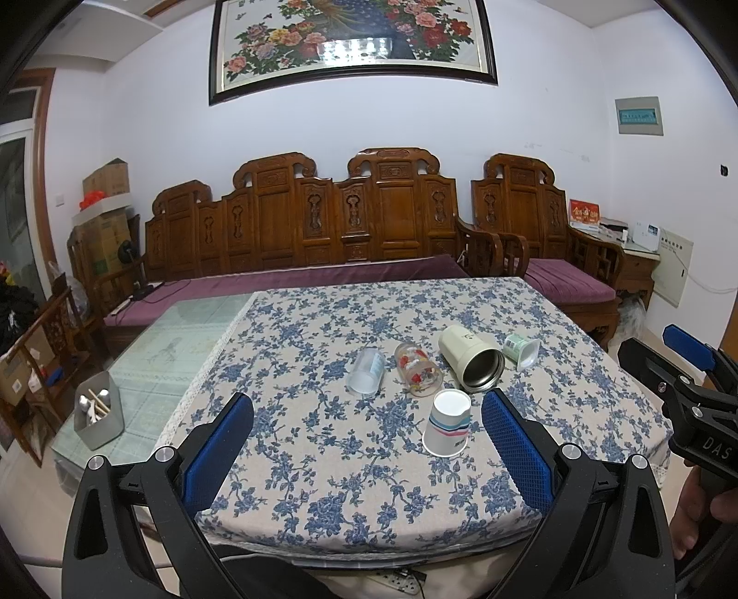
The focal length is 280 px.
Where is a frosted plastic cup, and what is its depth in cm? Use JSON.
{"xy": [366, 371], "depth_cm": 48.0}
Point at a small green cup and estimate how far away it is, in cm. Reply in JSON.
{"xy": [521, 350], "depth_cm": 50.5}
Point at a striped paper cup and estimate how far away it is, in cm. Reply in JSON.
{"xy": [448, 429], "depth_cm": 34.7}
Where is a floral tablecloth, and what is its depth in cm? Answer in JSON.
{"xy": [323, 461], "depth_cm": 37.5}
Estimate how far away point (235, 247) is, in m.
1.578
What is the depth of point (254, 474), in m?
0.348
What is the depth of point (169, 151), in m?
1.360
